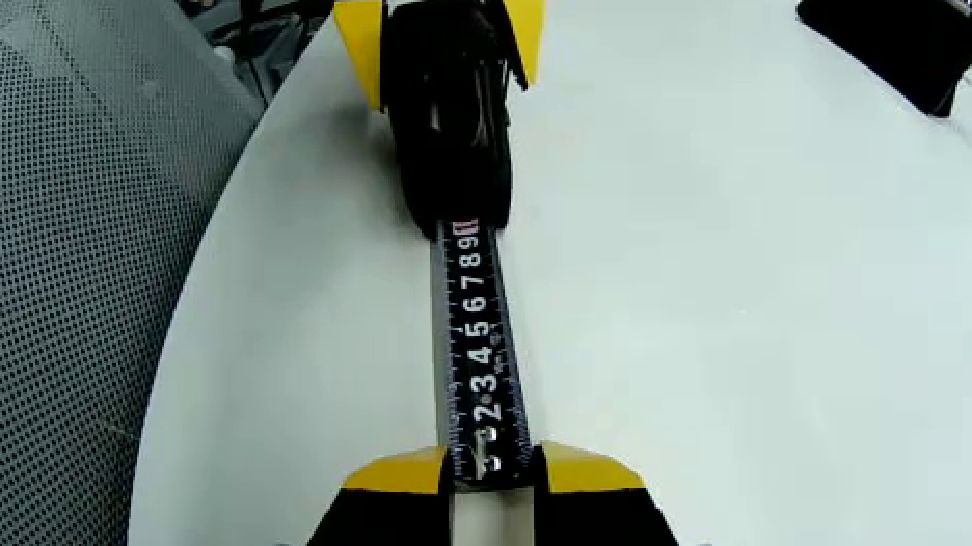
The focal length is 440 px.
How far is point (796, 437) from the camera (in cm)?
11.1
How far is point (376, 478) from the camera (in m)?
0.082
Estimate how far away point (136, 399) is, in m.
0.157
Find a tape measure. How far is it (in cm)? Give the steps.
Position in the image: (484, 391)
Edge pixels: (446, 360), (514, 349)
Apparent size = √((514 - 446)² + (360 - 349)²) = 69 px
Physical size ≈ 2.2 cm
Depth = focal length · physical size / apparent size = 440 · 2.2 / 69 = 14.0 cm
